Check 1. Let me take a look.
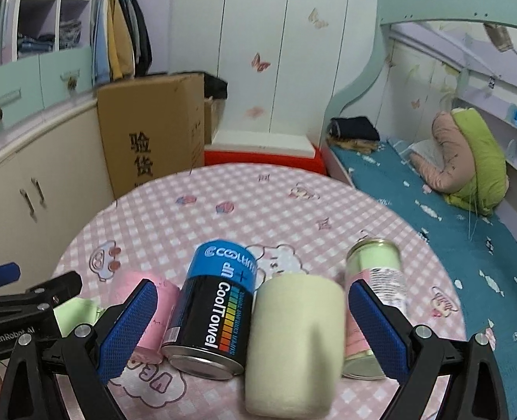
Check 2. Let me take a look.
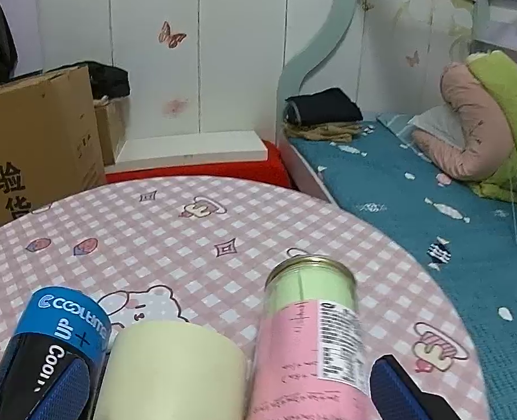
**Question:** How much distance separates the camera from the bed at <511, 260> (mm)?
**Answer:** 815

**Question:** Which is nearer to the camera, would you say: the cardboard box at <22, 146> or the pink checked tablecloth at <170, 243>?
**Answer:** pink checked tablecloth

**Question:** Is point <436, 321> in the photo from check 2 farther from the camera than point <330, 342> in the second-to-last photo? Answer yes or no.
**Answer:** Yes

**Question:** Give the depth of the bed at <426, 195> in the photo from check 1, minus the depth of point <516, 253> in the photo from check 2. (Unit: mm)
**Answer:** 225

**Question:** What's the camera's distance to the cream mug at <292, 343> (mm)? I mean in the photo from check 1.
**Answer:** 143

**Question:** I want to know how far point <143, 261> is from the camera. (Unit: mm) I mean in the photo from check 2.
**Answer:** 325

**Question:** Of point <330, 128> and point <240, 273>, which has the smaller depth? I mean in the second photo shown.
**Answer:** point <240, 273>

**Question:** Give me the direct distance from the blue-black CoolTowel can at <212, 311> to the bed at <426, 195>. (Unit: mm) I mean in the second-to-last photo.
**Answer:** 1324

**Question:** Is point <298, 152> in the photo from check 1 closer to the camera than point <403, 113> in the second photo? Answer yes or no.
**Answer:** Yes

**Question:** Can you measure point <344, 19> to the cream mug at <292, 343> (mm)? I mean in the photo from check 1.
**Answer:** 1762

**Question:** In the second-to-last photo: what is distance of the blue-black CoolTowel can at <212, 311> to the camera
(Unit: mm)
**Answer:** 157

